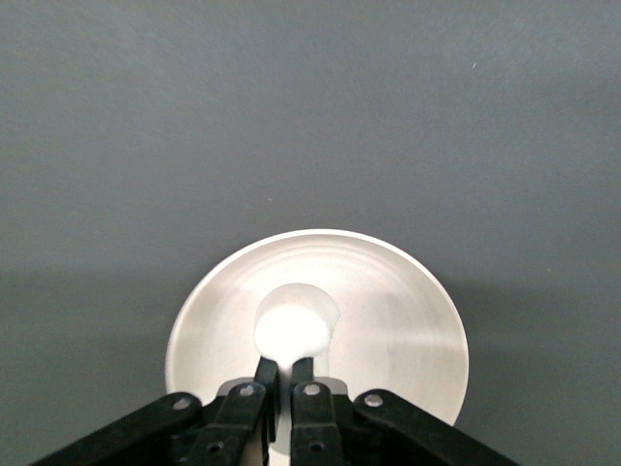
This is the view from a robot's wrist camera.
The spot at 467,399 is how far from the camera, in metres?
Estimated at 0.287 m.

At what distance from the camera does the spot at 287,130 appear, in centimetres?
It's about 25.0 cm away.

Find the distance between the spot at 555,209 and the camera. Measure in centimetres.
Approximately 26.4 cm.

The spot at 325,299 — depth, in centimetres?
Maybe 16.3 cm.

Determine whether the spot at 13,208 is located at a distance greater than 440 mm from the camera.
No.

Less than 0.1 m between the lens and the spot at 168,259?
No.

